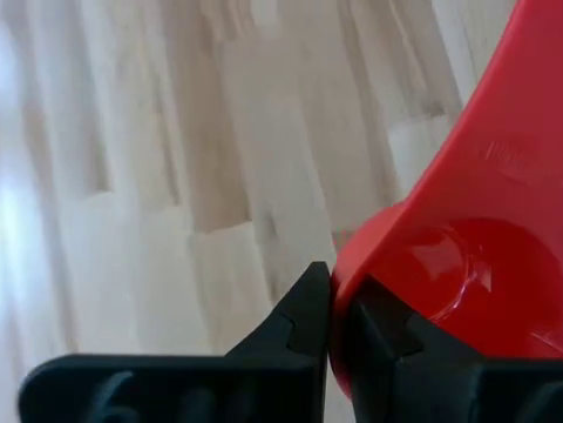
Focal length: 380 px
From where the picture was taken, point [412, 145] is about 21.2 centimetres away.
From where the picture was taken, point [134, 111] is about 26.1 centimetres away.
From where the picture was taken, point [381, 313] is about 7.3 centimetres away.
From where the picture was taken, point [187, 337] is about 23.5 centimetres away.
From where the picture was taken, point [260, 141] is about 23.6 centimetres away.
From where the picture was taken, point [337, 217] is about 21.9 centimetres away.
